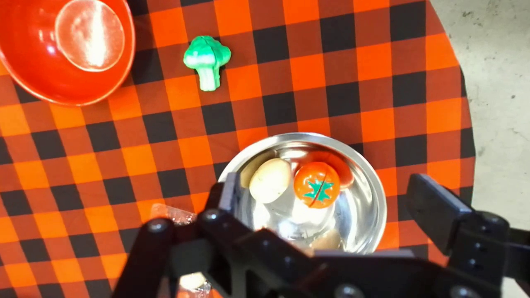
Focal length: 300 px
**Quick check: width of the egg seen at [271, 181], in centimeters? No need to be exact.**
4 centimeters

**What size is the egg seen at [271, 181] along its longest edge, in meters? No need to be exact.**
0.06 meters

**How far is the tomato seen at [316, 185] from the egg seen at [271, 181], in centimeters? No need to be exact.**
6 centimeters

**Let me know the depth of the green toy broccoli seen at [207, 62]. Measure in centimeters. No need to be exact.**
33 centimeters

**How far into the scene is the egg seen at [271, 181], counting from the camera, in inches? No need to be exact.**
15 inches

